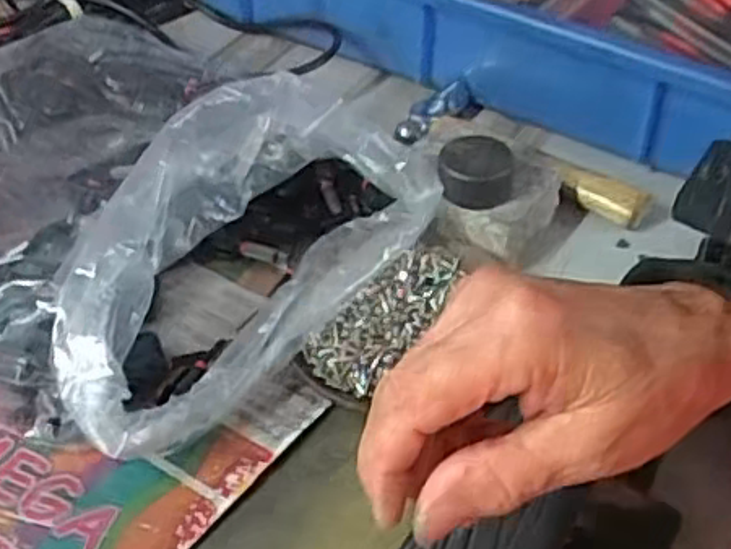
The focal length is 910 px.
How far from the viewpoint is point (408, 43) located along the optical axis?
0.584 m

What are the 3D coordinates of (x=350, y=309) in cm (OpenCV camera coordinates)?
(-0.7, 1.6, 42.7)

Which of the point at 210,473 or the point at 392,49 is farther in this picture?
the point at 392,49

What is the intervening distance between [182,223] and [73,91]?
0.129 metres

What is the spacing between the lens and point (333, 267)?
1.468ft

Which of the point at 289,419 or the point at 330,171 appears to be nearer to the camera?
the point at 289,419

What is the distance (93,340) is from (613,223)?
11.12 inches

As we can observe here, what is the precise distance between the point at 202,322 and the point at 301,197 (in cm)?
9.7

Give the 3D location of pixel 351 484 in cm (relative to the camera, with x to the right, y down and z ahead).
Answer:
(-0.6, 8.6, 37.8)

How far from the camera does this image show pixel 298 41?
64.7 centimetres

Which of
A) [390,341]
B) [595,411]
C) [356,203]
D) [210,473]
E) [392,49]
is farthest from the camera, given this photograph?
[392,49]

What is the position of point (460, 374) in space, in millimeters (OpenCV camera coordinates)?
(26, 27, 253)

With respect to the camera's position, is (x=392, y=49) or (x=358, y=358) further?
(x=392, y=49)

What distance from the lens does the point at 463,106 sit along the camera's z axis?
580 millimetres

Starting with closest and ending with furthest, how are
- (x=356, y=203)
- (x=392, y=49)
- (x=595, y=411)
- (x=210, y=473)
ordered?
(x=595, y=411), (x=210, y=473), (x=356, y=203), (x=392, y=49)

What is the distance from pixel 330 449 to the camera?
0.391 m

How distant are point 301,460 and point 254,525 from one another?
0.115ft

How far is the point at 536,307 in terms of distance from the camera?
0.254 m

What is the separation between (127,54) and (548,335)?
1.274 ft

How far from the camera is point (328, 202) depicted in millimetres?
500

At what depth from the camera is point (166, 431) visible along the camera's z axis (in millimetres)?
370

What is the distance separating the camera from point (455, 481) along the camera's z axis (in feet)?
0.862

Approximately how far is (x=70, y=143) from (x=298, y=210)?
5.07 inches
